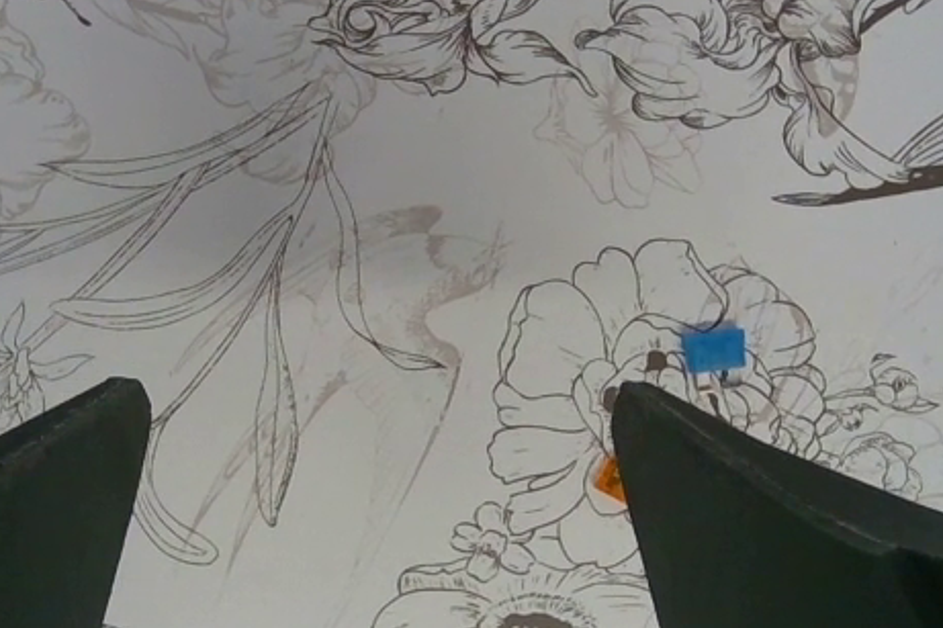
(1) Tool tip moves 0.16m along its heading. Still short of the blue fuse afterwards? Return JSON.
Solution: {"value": false}
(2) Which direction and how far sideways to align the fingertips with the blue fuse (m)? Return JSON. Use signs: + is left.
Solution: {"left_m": -0.110}
